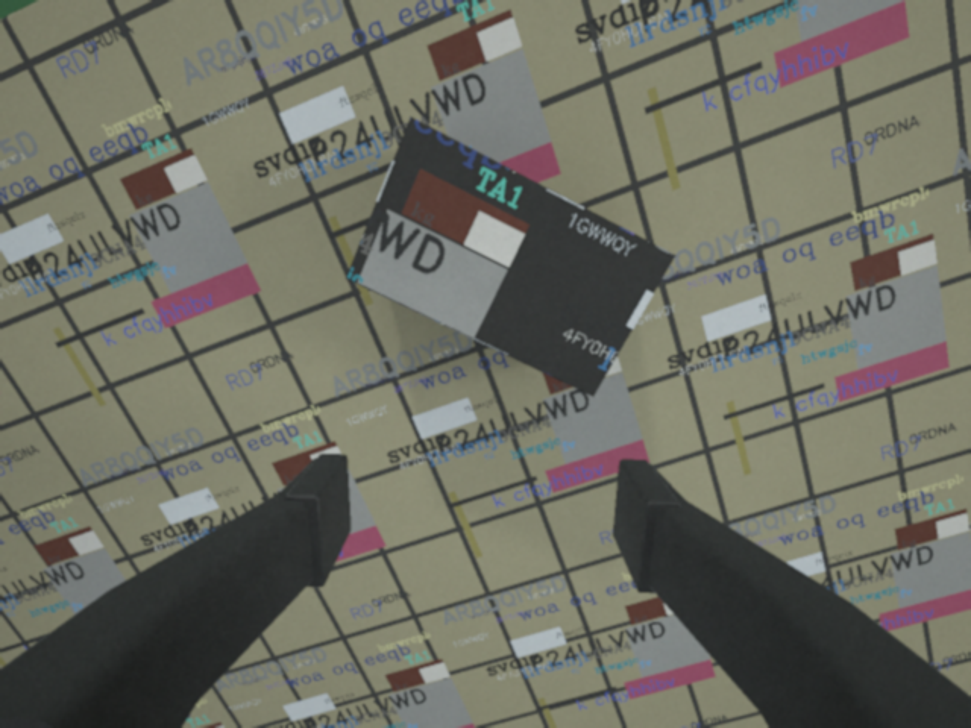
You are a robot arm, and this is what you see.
Operator: Give the two-axis move, ignoring depth, that centers the gripper on pixel (572, 681). A rough figure will do. Reply in plain English.
Robot: Translate 6 centimetres to the right and 22 centimetres down.
Operator: Looking at the image, is pixel (786, 34) situated on the gripper's left or right? Reply in plain English.
Robot: Looks like right.
Operator: What's the spacing between the jaw tips and the box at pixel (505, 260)? A rough figure will do. Reply in plain English.
Robot: The gap is 9 centimetres.
Operator: Which direction, left or right, aligns the end effector with pixel (674, 434)? Reply in plain English.
Robot: Right!
Operator: Identify whether the end effector should move up or down in the wrist image to point at pixel (786, 34). Reply in plain English.
Robot: Nudge it up.
Operator: Need depth of pixel (786, 34) from the camera. A rough figure will do. Reply in plain English.
Robot: I'd estimate 23 centimetres.
